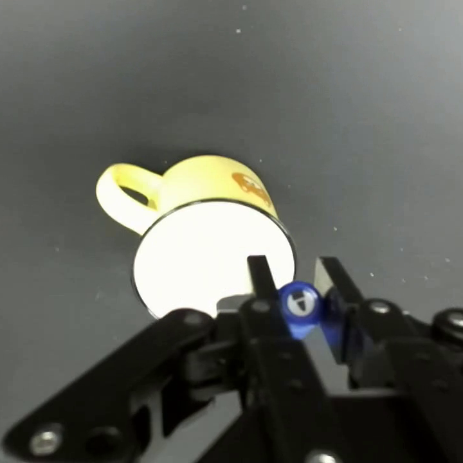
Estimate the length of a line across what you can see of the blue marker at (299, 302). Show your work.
True span: about 1.6 cm
Opposite edges: (290, 282), (312, 328)
Span in the image = sqrt((312 - 290)^2 + (328 - 282)^2) = 51 px
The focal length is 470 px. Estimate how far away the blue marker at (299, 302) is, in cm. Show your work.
Distance = focal length * true span / span in the image = 470 * 1.6 / 51 = 14.7 cm
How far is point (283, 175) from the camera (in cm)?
33.4
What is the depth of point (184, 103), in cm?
30.6
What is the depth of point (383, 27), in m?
0.29
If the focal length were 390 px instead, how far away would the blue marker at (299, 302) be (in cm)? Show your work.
Distance = focal length * true span / span in the image = 390 * 1.6 / 51 = 12.2 cm
